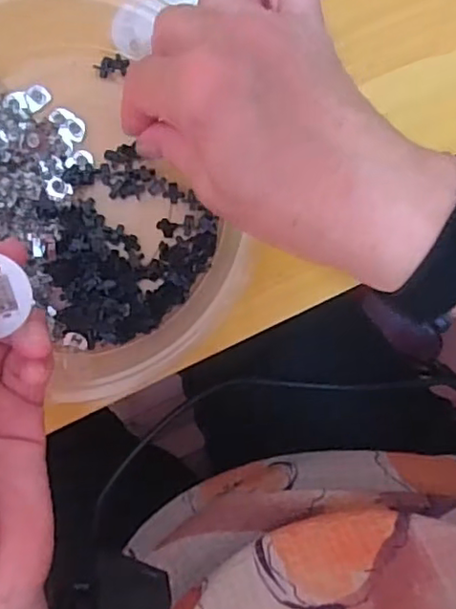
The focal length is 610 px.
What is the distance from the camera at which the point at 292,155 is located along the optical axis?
8.02 inches

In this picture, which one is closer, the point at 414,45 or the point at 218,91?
the point at 218,91

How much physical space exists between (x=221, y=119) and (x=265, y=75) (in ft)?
0.07

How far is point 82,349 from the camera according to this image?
0.31 m

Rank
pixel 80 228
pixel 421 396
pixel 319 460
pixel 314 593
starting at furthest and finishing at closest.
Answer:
pixel 421 396
pixel 319 460
pixel 80 228
pixel 314 593

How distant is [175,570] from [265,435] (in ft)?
0.49

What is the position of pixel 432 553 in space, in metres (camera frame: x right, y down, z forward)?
(0.088, 0.107, 0.269)

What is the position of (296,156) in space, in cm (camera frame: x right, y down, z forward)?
(2.3, -5.0, 20.4)

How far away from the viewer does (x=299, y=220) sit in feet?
0.69

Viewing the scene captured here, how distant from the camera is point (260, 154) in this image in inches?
8.08

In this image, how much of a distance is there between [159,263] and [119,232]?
2.5 centimetres

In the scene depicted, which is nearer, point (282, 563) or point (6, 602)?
point (6, 602)

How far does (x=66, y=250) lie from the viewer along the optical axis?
0.30 metres

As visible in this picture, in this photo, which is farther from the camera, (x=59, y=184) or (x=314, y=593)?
(x=59, y=184)

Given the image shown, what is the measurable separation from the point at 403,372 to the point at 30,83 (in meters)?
0.30

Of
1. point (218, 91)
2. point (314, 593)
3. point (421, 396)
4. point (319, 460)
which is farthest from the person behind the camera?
point (421, 396)

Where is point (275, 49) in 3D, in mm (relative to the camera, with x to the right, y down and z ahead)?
(16, -87, 207)

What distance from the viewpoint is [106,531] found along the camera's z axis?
1.335 feet

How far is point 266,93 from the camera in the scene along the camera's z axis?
201mm

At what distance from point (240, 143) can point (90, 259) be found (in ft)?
0.41

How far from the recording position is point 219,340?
1.047 ft

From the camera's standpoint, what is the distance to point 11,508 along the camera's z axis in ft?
0.73

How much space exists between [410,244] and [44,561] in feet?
0.57
